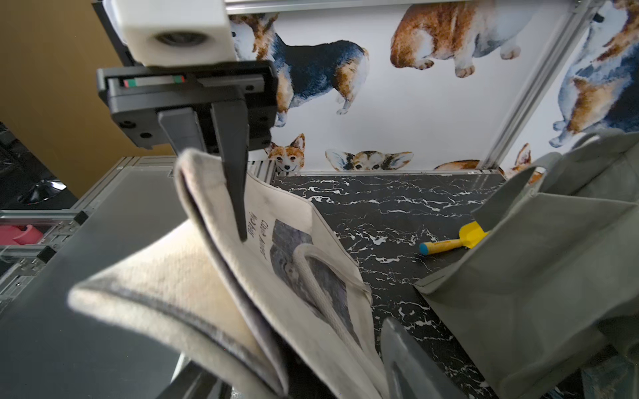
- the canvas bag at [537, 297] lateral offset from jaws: Right 28.4cm
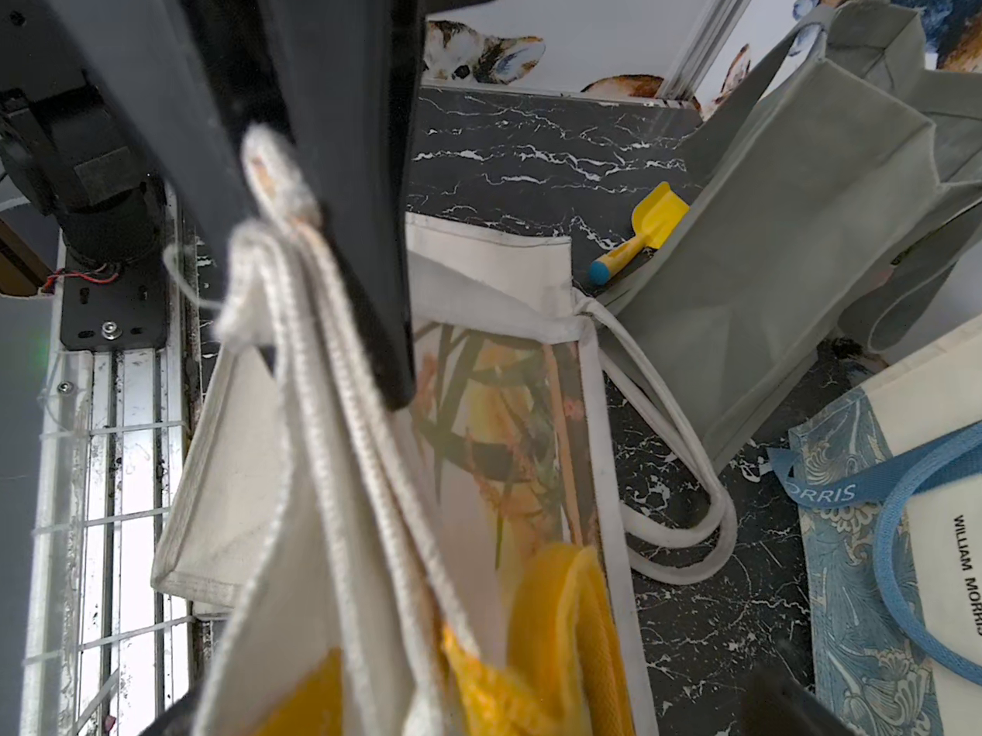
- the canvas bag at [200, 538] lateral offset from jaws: Left 20.4cm
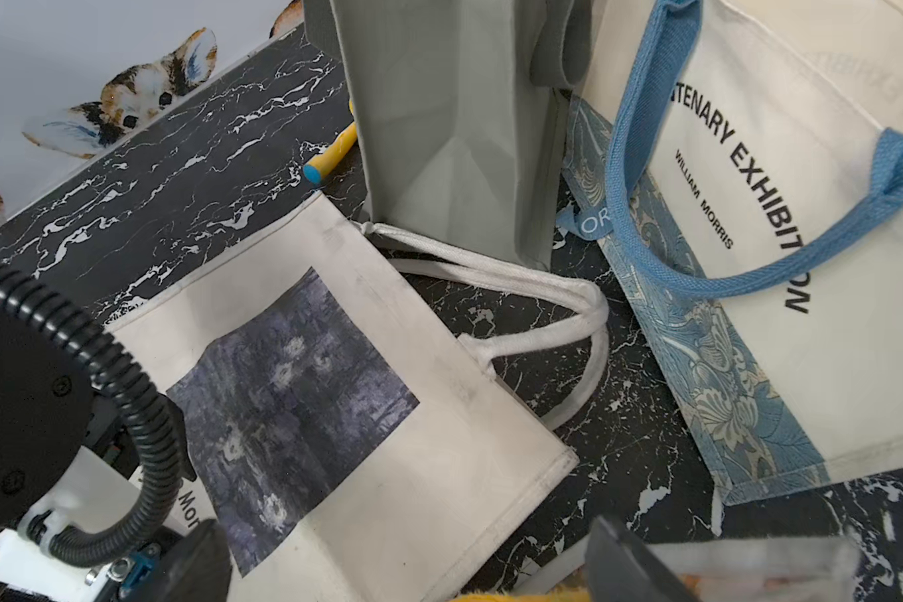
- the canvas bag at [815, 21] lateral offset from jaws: Right 26.7cm
